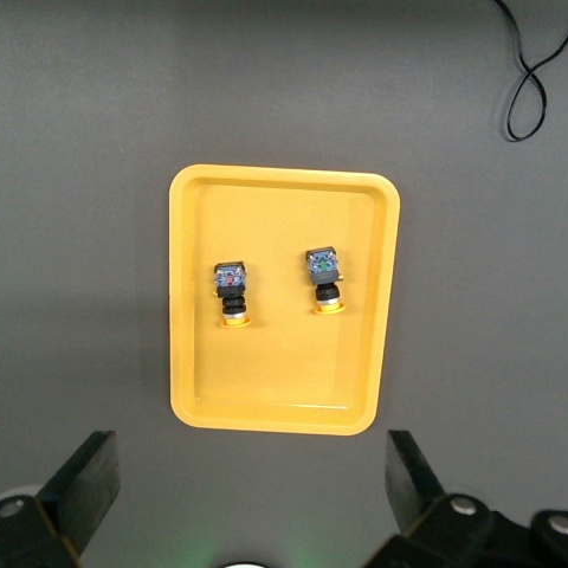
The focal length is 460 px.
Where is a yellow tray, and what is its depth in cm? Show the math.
Pixel: (282, 214)
Edge pixels: (272, 431), (286, 170)
Span in pixels = √((286 − 272)² + (431 − 170)²) = 261 px
Physical span ≈ 33.6 cm
Depth = focal length × physical span / span in pixels = 460 × 33.6 / 261 = 59.2 cm
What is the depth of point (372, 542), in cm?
67.3
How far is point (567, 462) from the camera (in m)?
0.633
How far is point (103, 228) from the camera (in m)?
0.568
